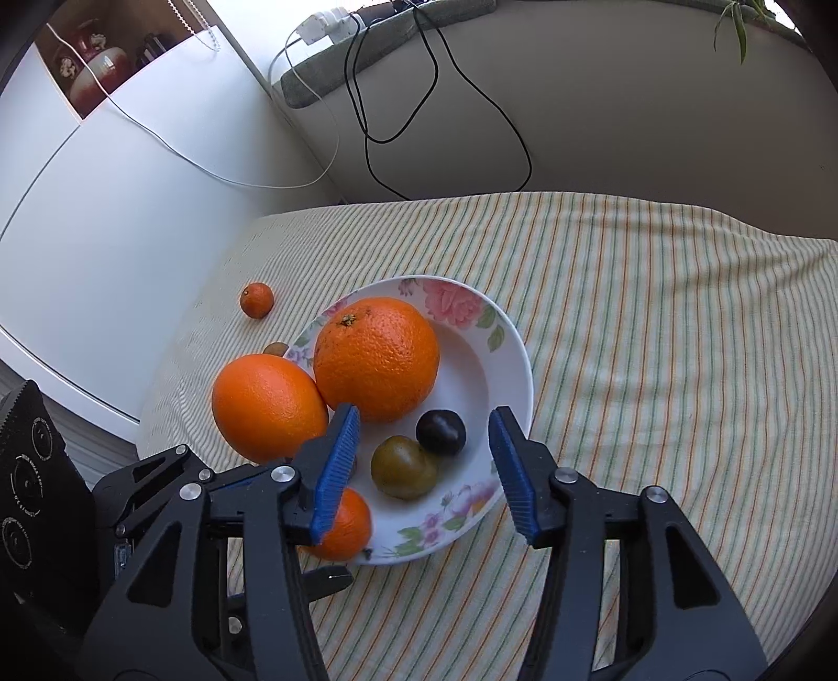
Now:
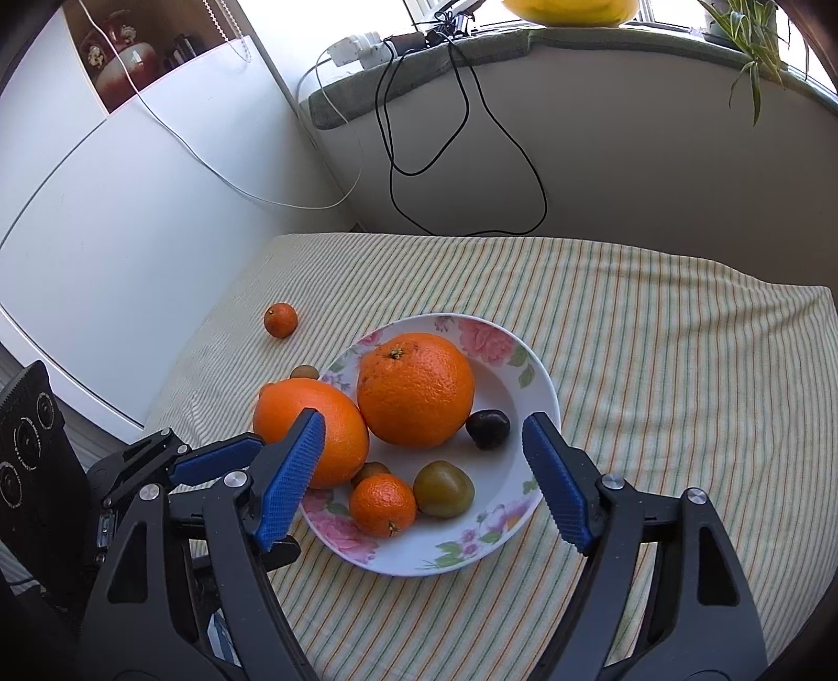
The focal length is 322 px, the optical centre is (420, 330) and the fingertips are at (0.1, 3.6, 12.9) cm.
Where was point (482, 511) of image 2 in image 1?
[447, 493]
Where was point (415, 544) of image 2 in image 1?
[376, 528]
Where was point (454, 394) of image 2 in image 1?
[409, 362]
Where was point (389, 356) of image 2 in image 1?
[341, 323]
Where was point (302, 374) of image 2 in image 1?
[270, 351]
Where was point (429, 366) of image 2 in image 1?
[380, 332]
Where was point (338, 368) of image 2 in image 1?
[303, 342]
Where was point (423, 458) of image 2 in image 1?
[381, 433]
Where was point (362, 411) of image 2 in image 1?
[317, 385]
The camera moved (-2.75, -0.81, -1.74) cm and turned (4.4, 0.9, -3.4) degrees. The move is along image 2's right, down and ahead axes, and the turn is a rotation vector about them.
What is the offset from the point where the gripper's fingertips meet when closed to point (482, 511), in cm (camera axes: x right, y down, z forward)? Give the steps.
Same point in image 1: (447, 493)
Lens distortion: too large to triangulate
Estimated depth ≈ 15.1 cm
Right of the camera ≈ 3.3 cm
Down from the camera ≈ 9.7 cm
Offset = (right, down, depth) - fingertips = (3.3, 9.7, 15.1) - (0.1, 3.6, 12.9) = (3.2, 6.1, 2.2) cm
Between the fingers? no
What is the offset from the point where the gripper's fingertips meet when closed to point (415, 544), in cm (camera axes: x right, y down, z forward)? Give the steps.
Same point in image 1: (376, 528)
Lens distortion: too large to triangulate
Estimated depth ≈ 14.9 cm
Right of the camera ≈ -0.3 cm
Down from the camera ≈ 11.8 cm
Offset = (right, down, depth) - fingertips = (-0.3, 11.8, 14.9) - (0.1, 3.6, 12.9) = (-0.4, 8.2, 2.0) cm
Between the fingers? no
